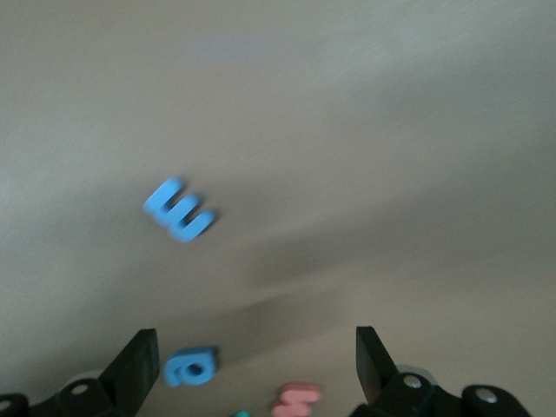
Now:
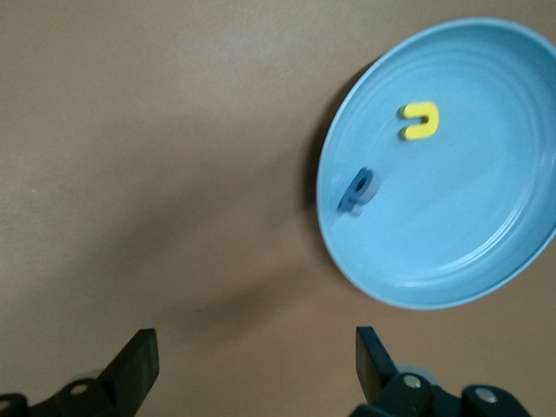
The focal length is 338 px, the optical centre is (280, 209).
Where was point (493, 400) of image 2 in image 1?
on the gripper
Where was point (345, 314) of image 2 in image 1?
out of view
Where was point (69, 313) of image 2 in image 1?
[445, 79]
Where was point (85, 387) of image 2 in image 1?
on the gripper
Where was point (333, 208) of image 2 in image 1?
out of view
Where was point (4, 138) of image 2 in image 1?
out of view
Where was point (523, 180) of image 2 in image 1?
out of view
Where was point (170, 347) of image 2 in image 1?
[526, 163]
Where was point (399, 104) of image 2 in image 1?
out of view
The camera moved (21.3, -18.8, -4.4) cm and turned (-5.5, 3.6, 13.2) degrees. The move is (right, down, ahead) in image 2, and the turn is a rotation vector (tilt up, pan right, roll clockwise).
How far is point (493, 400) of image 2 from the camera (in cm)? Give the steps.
In image 1: it moves with the camera, so can't triangulate
Depth ≈ 9.2 cm
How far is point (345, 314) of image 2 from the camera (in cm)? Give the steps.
In image 1: out of view, so can't triangulate
Depth ≈ 27.3 cm
